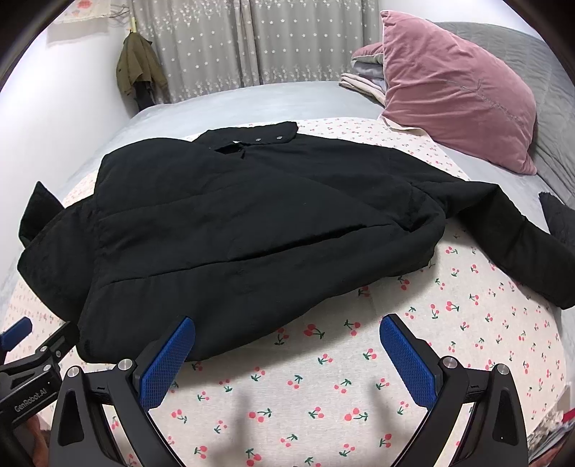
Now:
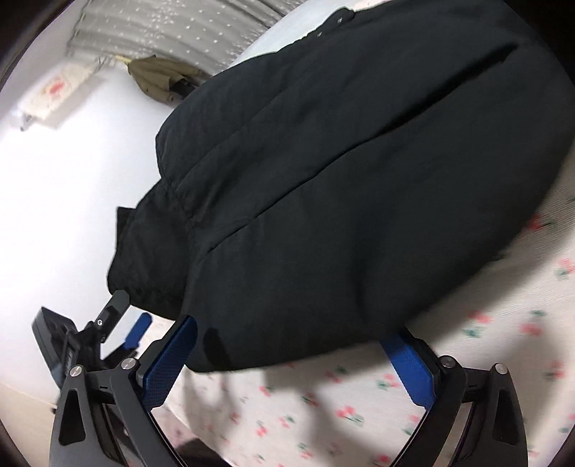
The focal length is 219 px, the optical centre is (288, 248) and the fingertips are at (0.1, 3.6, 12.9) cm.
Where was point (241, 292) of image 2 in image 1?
[128, 317]
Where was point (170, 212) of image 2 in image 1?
[88, 232]
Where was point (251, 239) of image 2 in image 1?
[144, 289]
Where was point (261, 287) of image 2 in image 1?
[141, 318]
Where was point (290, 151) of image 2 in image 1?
[183, 243]
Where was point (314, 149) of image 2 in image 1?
[196, 251]
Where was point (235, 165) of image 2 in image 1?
[148, 231]
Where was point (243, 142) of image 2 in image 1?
[159, 217]
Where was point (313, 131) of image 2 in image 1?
[200, 239]
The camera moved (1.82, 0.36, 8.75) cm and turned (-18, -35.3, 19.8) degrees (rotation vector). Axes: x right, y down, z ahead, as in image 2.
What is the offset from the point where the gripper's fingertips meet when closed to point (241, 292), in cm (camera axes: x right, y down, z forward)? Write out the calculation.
Same point in image 1: (128, 317)
Lens distortion: too large to triangulate
Depth ~ 12.3 cm
Right of the camera ~ -2.8 cm
Down from the camera ~ 2.6 cm
Offset = (right, down, depth) - fingertips = (-2.8, 2.6, 12.3) - (0.1, 3.6, 12.9) = (-2.9, -1.0, -0.6) cm
Would closing now pinch that exact spot? maybe
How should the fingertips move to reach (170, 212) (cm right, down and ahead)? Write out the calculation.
Same point in image 1: (88, 232)
Lens distortion: too large to triangulate
Depth ~ 19.2 cm
Right of the camera ~ -11.7 cm
Down from the camera ~ -3.5 cm
Offset = (right, down, depth) - fingertips = (-11.7, -3.5, 19.2) - (0.1, 3.6, 12.9) = (-11.8, -7.1, 6.3) cm
Would closing now pinch that exact spot? no
